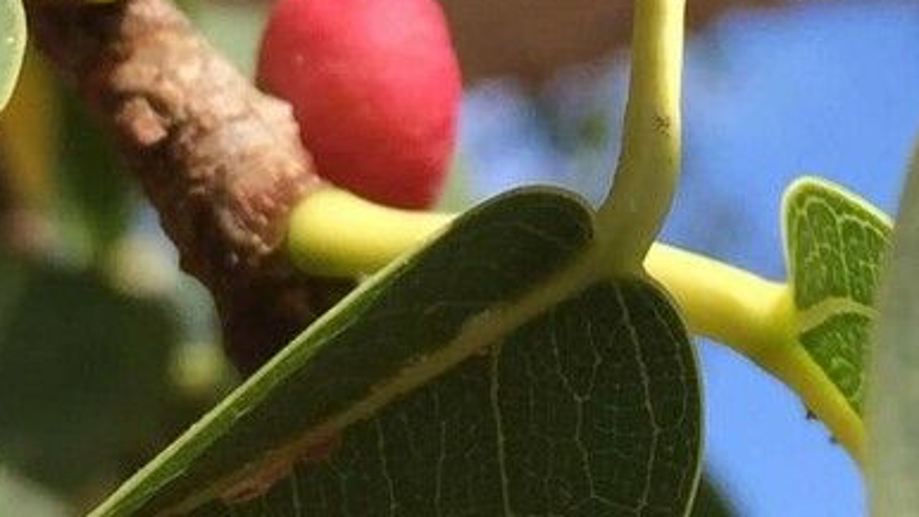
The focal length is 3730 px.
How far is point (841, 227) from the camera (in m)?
0.125
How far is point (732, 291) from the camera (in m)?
0.125
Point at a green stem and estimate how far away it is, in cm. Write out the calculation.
Position in the image: (677, 270)
Endpoints: (296, 213), (858, 418)
Size in the image = sqrt((858 - 296)^2 + (418 - 213)^2) = 598 px
Actual size: about 2.0 cm
Depth = focal length * actual size / size in the image = 3730 * 2.0 / 598 = 12.5 cm
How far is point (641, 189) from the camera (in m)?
0.117
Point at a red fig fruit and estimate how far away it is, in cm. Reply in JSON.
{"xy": [367, 79], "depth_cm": 13.8}
